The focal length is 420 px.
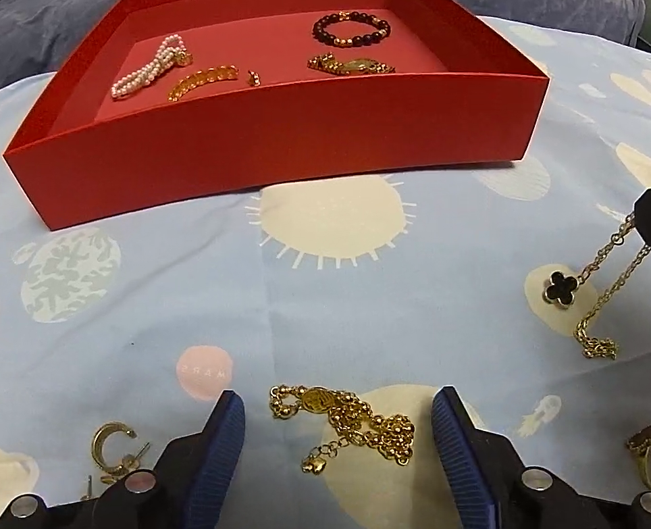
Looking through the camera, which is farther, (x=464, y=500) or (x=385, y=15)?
(x=385, y=15)

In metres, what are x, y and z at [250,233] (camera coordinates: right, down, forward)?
(-0.030, -0.013, 0.165)

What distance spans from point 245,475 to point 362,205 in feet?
0.377

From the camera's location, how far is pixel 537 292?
0.149 meters

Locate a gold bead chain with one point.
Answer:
(352,427)

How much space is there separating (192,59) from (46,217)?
16.6 cm

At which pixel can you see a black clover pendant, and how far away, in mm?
(558, 286), 148 mm

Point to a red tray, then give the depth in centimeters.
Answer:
(271, 140), 16.3 centimeters

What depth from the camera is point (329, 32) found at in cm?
29.4

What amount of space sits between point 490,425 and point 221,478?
3.23 inches

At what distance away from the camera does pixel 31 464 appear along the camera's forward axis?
0.341ft

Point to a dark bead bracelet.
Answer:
[352,30]

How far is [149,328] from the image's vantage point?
0.139 m

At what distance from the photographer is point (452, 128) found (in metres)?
0.171

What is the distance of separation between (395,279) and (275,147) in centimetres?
7.2

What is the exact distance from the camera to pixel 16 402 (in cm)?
11.8

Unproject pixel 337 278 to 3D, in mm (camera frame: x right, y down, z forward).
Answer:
(5, 5, 153)

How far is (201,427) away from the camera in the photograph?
0.118m

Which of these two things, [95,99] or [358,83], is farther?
[95,99]

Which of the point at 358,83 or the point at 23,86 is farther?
the point at 23,86

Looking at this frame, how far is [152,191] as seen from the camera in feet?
0.557

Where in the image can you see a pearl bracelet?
[146, 69]
